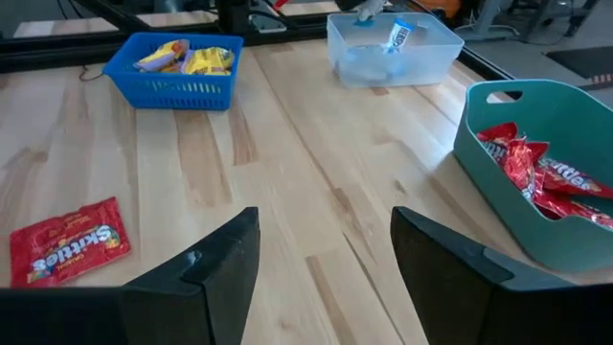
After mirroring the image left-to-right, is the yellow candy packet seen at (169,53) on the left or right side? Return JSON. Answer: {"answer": "right"}
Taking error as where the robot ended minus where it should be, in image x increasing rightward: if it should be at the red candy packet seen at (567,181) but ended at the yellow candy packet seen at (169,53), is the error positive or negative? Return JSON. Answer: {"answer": "negative"}
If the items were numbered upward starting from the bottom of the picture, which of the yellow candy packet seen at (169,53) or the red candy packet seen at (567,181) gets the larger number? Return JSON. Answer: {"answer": "the yellow candy packet"}
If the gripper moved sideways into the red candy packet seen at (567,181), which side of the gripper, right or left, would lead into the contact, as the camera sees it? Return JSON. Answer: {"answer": "right"}
